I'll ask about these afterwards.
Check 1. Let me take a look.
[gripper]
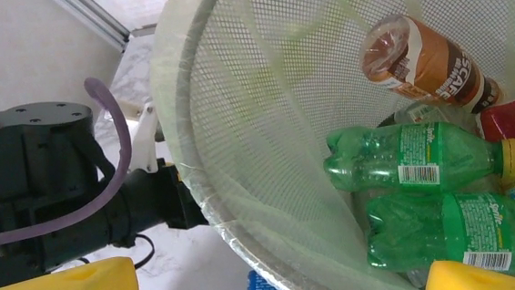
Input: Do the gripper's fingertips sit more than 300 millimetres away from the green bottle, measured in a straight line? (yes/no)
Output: no
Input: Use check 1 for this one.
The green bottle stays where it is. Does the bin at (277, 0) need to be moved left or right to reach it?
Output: right
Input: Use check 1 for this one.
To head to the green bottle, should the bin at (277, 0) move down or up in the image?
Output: down
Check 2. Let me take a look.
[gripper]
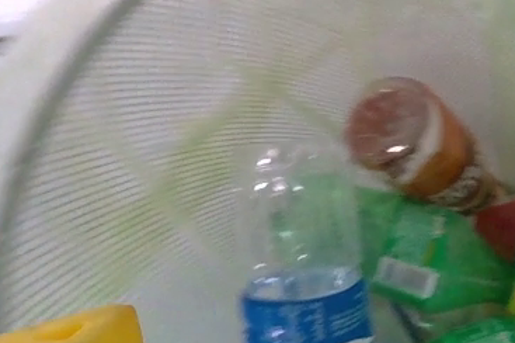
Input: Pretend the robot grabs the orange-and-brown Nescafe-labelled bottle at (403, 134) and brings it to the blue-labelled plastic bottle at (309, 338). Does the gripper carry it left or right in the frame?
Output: left
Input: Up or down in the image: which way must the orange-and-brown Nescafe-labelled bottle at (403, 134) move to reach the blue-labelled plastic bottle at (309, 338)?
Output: down
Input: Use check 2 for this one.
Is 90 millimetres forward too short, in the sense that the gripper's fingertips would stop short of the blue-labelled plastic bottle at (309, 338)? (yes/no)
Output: yes
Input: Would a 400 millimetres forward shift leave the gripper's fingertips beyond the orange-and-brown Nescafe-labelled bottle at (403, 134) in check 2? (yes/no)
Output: yes
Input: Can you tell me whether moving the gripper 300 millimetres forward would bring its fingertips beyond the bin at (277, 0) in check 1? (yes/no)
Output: yes
